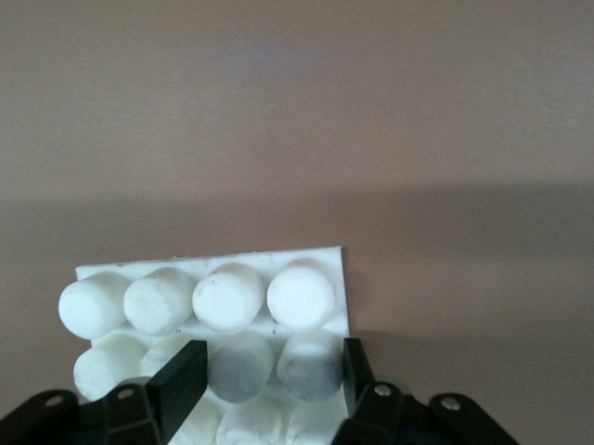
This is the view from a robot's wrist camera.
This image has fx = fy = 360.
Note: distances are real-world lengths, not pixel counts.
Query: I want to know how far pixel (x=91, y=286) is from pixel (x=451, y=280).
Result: 0.153 meters.
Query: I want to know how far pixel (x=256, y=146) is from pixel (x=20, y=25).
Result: 0.120 meters.
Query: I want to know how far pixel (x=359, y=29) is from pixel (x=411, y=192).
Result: 0.068 meters.
